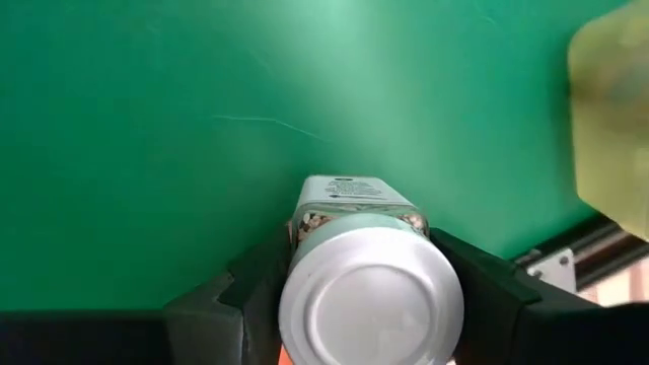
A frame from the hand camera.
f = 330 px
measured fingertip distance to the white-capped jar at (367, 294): 3.7 cm
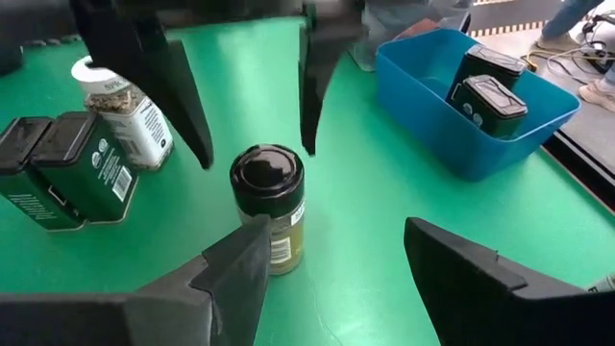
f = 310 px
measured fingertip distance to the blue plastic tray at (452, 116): 23.7 cm
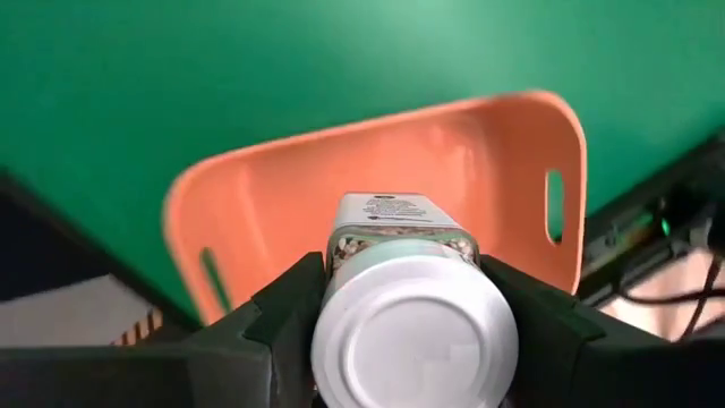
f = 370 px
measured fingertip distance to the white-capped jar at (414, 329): 3.6 cm
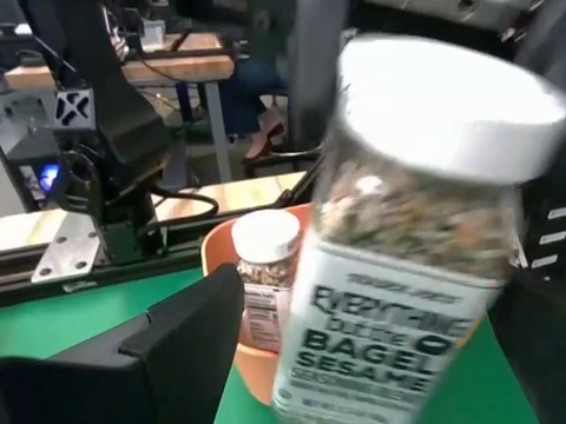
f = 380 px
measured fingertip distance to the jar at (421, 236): 3.3 cm
